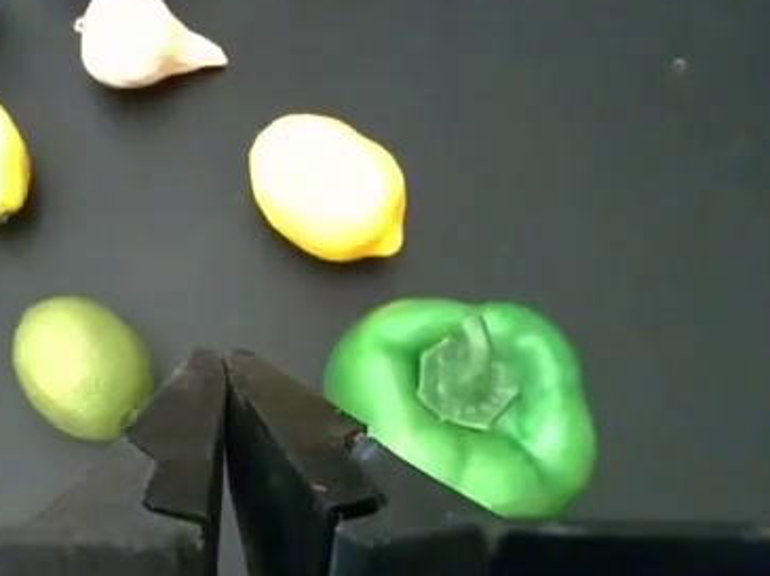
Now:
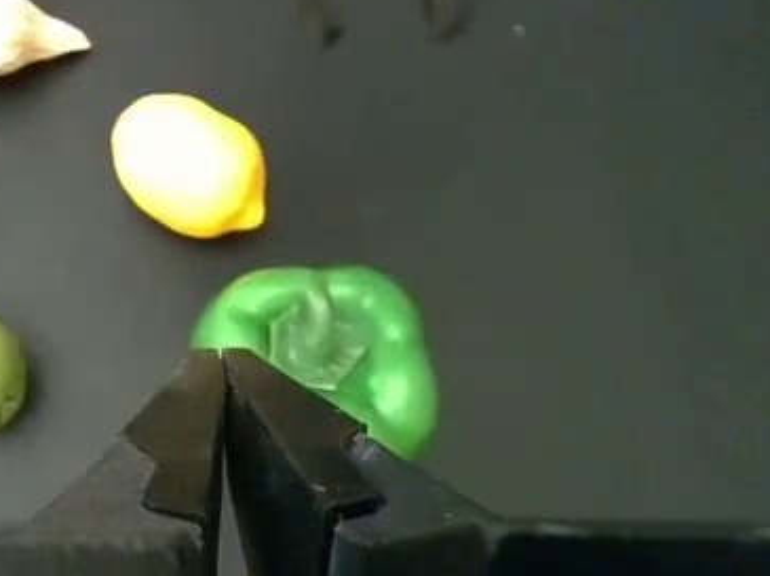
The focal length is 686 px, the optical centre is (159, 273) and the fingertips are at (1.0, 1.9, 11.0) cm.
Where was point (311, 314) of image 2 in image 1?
[469, 349]
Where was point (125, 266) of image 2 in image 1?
[254, 284]
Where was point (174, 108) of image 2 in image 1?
[315, 129]
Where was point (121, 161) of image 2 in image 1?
[257, 179]
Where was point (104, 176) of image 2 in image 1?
[238, 193]
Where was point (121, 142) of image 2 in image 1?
[258, 160]
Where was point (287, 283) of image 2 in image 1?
[437, 315]
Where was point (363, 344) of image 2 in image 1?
[516, 385]
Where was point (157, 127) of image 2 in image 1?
[297, 148]
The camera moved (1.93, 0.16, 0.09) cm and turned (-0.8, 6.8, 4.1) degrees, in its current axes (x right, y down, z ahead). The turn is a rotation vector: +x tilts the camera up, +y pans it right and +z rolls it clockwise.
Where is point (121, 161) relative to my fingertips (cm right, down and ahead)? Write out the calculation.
Match in image 1: (257, 179)
Lens distortion: small
Without the rotation = (257, 179) rotated by (0.8, -6.8, -4.1) degrees = (168, 166)
Disparity in x = 168 - 121 = 47 px
Pixels from centre = 168 - 159 = 9 px
Depth = (focal length * move right - pixels from centre * move ahead) / disparity = (686 * 1.93 - 9 * 0.09) / 47 = (1323.98 - 0.81) / 47 = 1323.17 / 47 = 28.2 cm
Right of the camera = (x - centre x) * depth / focal length = (121 - 159) * 28.2 / 686 = -1.6 cm
Down from the camera = (y - centre y) * depth / focal length = (161 - 273) * 28.2 / 686 = -4.6 cm
Offset = (right, down, depth) - fingertips = (-1.6, -4.6, 28.2) - (1.0, 1.9, 11.0) = (-2.6, -6.5, 17.2) cm
If I closed now, would that point be between the fingertips? no
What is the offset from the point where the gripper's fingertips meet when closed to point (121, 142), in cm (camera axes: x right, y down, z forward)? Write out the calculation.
Match in image 1: (258, 160)
Lens distortion: small
Without the rotation = (258, 160) rotated by (0.8, -6.8, -4.1) degrees = (168, 147)
Disparity in x = 168 - 121 = 47 px
Pixels from centre = 168 - 159 = 9 px
Depth = (focal length * move right - pixels from centre * move ahead) / disparity = (686 * 1.93 - 9 * 0.09) / 47 = (1323.98 - 0.81) / 47 = 1323.17 / 47 = 28.2 cm
Right of the camera = (x - centre x) * depth / focal length = (121 - 159) * 28.2 / 686 = -1.6 cm
Down from the camera = (y - centre y) * depth / focal length = (142 - 273) * 28.2 / 686 = -5.4 cm
Offset = (right, down, depth) - fingertips = (-1.6, -5.4, 28.2) - (1.0, 1.9, 11.0) = (-2.6, -7.3, 17.2) cm
If I closed now, would that point be between the fingertips? no
